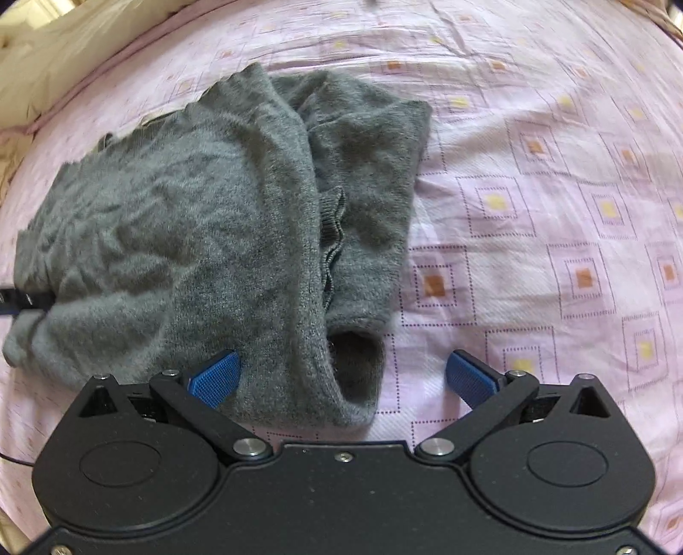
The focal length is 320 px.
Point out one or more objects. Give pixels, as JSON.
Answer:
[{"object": "pink bedsheet", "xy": [534, 205]}]

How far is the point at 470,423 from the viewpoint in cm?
6.5

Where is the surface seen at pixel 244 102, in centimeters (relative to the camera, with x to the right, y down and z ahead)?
(-6.8, -11.9, 17.6)

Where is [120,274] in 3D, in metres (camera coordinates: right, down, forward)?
(-0.151, -0.007, 0.172)

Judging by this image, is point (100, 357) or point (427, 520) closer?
point (427, 520)

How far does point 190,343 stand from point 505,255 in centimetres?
16.2

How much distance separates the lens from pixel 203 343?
5.22 inches

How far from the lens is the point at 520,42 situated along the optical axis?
0.194 metres

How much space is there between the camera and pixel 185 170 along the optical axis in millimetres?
181

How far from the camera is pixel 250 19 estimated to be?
29.5 cm

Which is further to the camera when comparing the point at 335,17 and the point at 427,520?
the point at 335,17

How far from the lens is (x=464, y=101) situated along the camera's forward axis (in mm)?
184

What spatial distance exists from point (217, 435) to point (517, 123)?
22.9 centimetres

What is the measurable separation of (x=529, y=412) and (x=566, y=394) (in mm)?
12

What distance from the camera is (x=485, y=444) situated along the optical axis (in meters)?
0.056

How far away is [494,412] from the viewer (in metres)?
0.068

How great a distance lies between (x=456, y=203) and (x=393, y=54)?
154 millimetres

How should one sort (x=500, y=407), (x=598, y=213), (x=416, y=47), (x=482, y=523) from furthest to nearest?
(x=416, y=47), (x=598, y=213), (x=500, y=407), (x=482, y=523)
